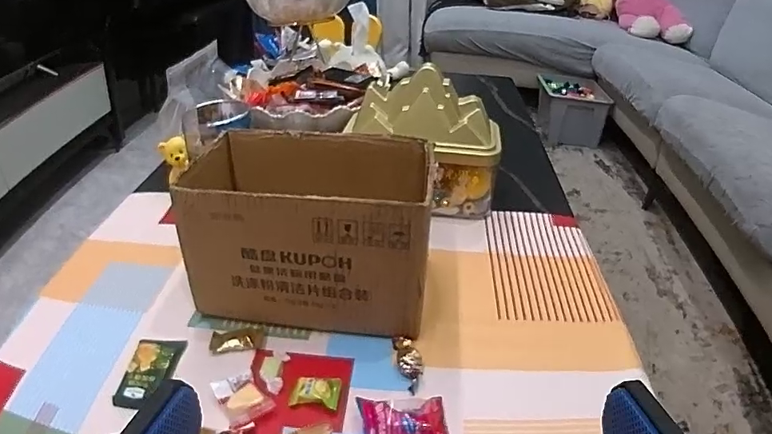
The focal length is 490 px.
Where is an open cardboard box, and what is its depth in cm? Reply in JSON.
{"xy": [306, 266], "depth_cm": 42.4}
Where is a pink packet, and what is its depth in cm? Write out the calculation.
Position in the image: (403, 423)
Opposite edges: (362, 428), (445, 421)
Size in the image = √((445 − 362)² + (428 − 421)²) = 83 px
Physical size ≈ 6.4 cm
Depth = focal length × physical size ÷ size in the image = 490 × 6.4 ÷ 83 = 37.8 cm
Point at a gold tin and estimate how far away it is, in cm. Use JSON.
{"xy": [436, 122], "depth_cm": 59.8}
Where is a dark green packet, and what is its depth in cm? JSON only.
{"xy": [145, 372], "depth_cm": 39.9}
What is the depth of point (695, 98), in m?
1.182
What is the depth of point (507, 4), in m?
2.046
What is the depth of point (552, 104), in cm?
176.5
